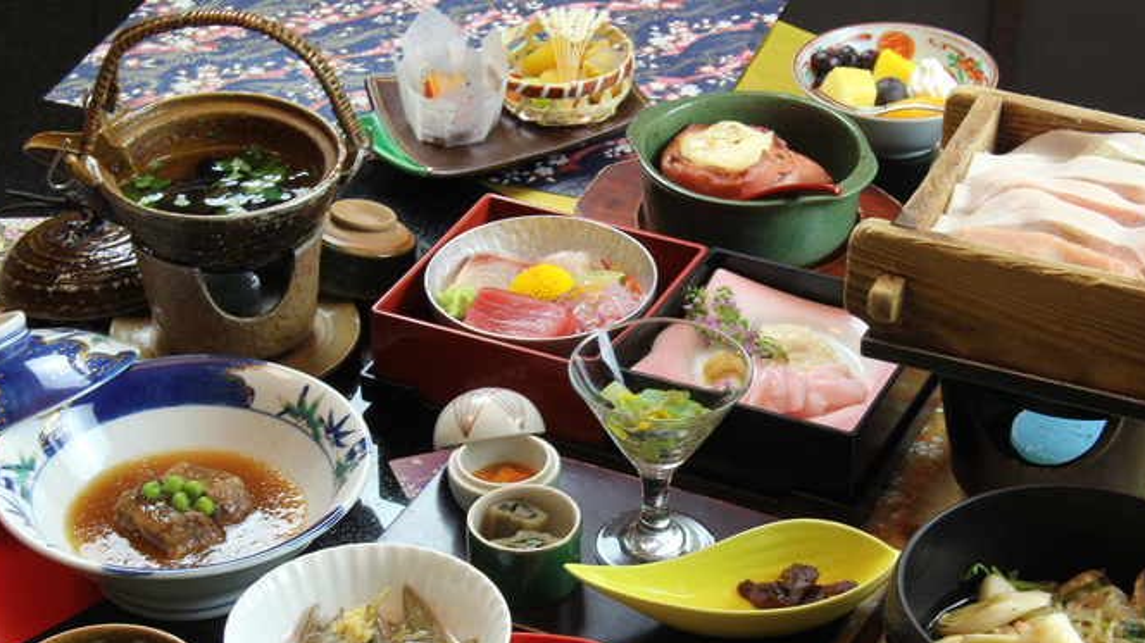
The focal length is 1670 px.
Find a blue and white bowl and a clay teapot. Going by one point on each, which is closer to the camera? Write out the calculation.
Blue and white bowl: pixel (168, 424), depth ≈ 82.4 cm
Clay teapot: pixel (207, 140), depth ≈ 91.9 cm
Comparison: 82.4 < 91.9
Answer: blue and white bowl
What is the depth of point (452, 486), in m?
0.803
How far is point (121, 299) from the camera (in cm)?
93.0
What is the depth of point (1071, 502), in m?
0.709
